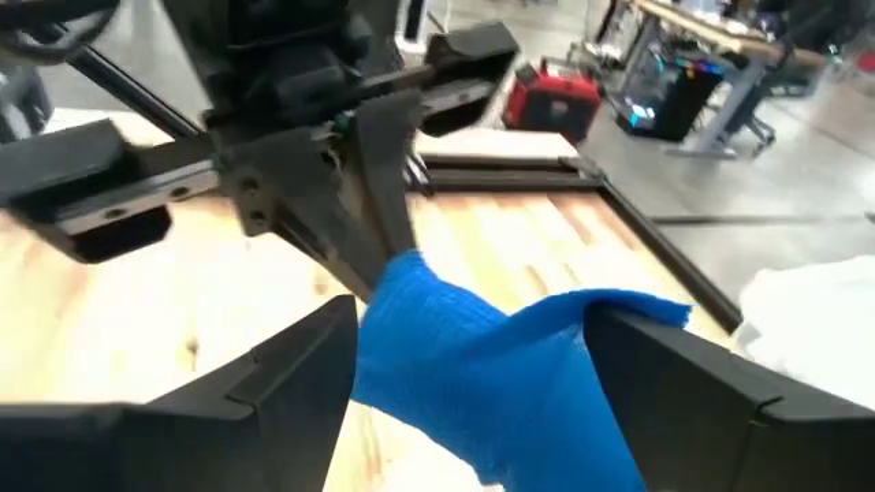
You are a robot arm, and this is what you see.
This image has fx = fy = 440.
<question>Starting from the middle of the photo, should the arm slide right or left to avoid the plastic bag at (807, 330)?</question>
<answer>left</answer>
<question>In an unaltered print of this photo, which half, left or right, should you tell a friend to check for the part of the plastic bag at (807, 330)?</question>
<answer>right</answer>
